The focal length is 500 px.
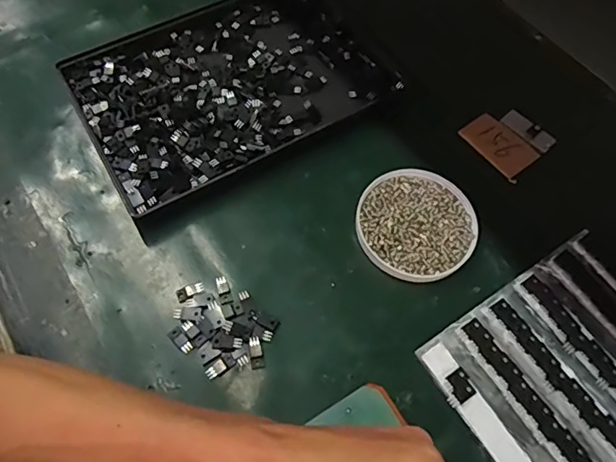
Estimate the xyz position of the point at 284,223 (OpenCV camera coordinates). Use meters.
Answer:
(-0.020, -0.006, 0.424)

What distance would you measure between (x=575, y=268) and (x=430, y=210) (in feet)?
0.399

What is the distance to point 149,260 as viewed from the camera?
1.337 feet

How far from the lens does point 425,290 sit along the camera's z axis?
40.8cm

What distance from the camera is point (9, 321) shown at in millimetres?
372

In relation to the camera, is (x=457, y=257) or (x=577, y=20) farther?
(x=577, y=20)

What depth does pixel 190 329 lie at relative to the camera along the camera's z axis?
0.379 meters

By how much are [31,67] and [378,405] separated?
457mm

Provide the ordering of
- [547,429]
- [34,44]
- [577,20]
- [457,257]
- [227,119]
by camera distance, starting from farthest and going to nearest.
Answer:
[577,20]
[34,44]
[227,119]
[457,257]
[547,429]

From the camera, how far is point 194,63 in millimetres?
492

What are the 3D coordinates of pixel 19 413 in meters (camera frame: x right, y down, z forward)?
(-0.167, 0.105, 0.283)

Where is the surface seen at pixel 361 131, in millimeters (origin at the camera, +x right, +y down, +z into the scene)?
(51, -96, 475)

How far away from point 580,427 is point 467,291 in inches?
4.61

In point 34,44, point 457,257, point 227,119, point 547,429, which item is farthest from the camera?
point 34,44

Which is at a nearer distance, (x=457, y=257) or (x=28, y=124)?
(x=457, y=257)

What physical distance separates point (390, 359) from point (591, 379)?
0.473ft

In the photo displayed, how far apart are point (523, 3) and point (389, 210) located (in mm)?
1895

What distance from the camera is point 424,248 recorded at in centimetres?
41.5

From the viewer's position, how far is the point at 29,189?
1.385ft

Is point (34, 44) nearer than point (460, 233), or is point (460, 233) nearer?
point (460, 233)

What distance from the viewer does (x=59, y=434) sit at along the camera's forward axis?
0.278 meters

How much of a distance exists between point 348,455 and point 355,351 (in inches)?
5.08

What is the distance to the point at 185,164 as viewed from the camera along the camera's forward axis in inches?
16.90
